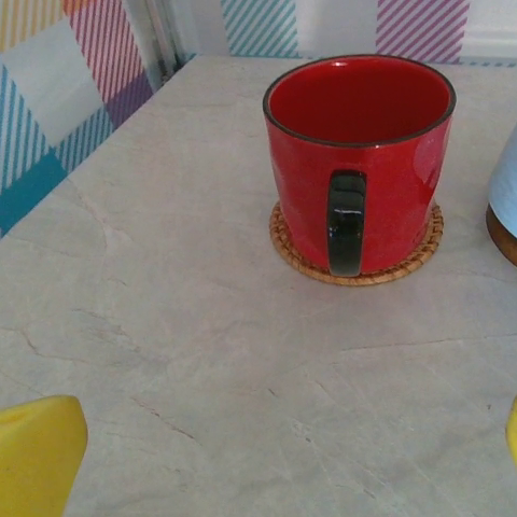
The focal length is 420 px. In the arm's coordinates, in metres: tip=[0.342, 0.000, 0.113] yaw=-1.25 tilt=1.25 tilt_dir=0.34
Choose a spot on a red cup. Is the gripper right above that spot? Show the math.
Red cup: at (358, 124)
Spot straight below the gripper: below the image
Error right in the image ~ 0.037 m
Error up in the image ~ 0.183 m
Image right, in the arm's axes = (cos(yaw), sin(yaw)) = (cos(-1.25), sin(-1.25)) = (0.315, -0.949)
Image up, in the arm's axes = (-sin(yaw), cos(yaw)) = (0.949, 0.315)
Move = error right * image right + error up * image up = 0.037 * (0.315, -0.949) + 0.183 * (0.949, 0.315) = (0.185, 0.023) m
Goal = tip + move = (0.342, 0.000) + (0.185, 0.023) = (0.527, 0.023) m
Distance to move = sqrt(0.185**2 + 0.023**2) = 0.186 m
Lined up (within 0.02 m)? 0.186 >= 0.02, so no
